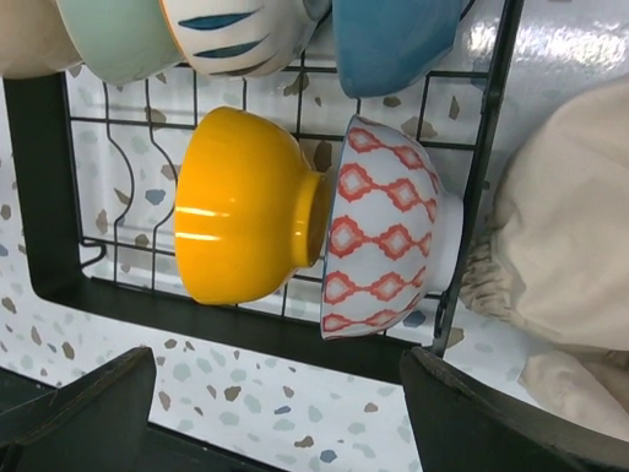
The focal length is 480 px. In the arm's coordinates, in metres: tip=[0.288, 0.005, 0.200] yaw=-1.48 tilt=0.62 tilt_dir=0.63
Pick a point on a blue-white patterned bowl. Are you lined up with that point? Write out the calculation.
Blue-white patterned bowl: pixel (253, 37)
Going straight down, the gripper lands at: (333, 289)
Offset right in the picture ≈ -0.046 m
Offset up in the picture ≈ 0.104 m
Picture right, in the arm's axes = (cos(yaw), sin(yaw)) = (cos(-1.48), sin(-1.48)) = (0.091, -0.996)
Picture up, in the arm's axes = (-sin(yaw), cos(yaw)) = (0.996, 0.091)
Move = offset right · picture right + offset up · picture up = -0.046 · (0.091, -0.996) + 0.104 · (0.996, 0.091) = (0.099, 0.055) m
New position = tip + move = (0.288, 0.005) + (0.099, 0.055) = (0.387, 0.060) m
Length of the move = √(0.099² + 0.055²) = 0.113 m
Lined up (within 0.02 m)? 0.113 ≥ 0.02, so no
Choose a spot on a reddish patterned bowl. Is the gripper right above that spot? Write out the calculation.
Reddish patterned bowl: pixel (395, 231)
Going straight down, the gripper lands at: (333, 289)
Offset right in the picture ≈ 0.023 m
Offset up in the picture ≈ 0.025 m
Picture right, in the arm's axes = (cos(yaw), sin(yaw)) = (cos(-1.48), sin(-1.48)) = (0.091, -0.996)
Picture up, in the arm's axes = (-sin(yaw), cos(yaw)) = (0.996, 0.091)
Move = offset right · picture right + offset up · picture up = 0.023 · (0.091, -0.996) + 0.025 · (0.996, 0.091) = (0.027, -0.021) m
New position = tip + move = (0.288, 0.005) + (0.027, -0.021) = (0.315, -0.016) m
Length of the move = √(0.027² + (-0.021)²) = 0.034 m
Lined up (within 0.02 m)? 0.034 ≥ 0.02, so no
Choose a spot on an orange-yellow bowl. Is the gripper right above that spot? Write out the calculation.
Orange-yellow bowl: pixel (253, 205)
Going straight down, the gripper lands at: (333, 289)
Offset right in the picture ≈ -0.044 m
Offset up in the picture ≈ 0.031 m
Picture right, in the arm's axes = (cos(yaw), sin(yaw)) = (cos(-1.48), sin(-1.48)) = (0.091, -0.996)
Picture up, in the arm's axes = (-sin(yaw), cos(yaw)) = (0.996, 0.091)
Move = offset right · picture right + offset up · picture up = -0.044 · (0.091, -0.996) + 0.031 · (0.996, 0.091) = (0.027, 0.047) m
New position = tip + move = (0.288, 0.005) + (0.027, 0.047) = (0.315, 0.052) m
Length of the move = √(0.027² + 0.047²) = 0.054 m
Lined up (within 0.02 m)? 0.054 ≥ 0.02, so no
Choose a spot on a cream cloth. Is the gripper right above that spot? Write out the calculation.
Cream cloth: pixel (567, 266)
Going straight down, the gripper lands at: (333, 289)
Offset right in the picture ≈ 0.099 m
Offset up in the picture ≈ 0.004 m
Picture right, in the arm's axes = (cos(yaw), sin(yaw)) = (cos(-1.48), sin(-1.48)) = (0.091, -0.996)
Picture up, in the arm's axes = (-sin(yaw), cos(yaw)) = (0.996, 0.091)
Move = offset right · picture right + offset up · picture up = 0.099 · (0.091, -0.996) + 0.004 · (0.996, 0.091) = (0.013, -0.098) m
New position = tip + move = (0.288, 0.005) + (0.013, -0.098) = (0.301, -0.093) m
Length of the move = √(0.013² + (-0.098)²) = 0.099 m
Lined up (within 0.02 m)? 0.099 ≥ 0.02, so no
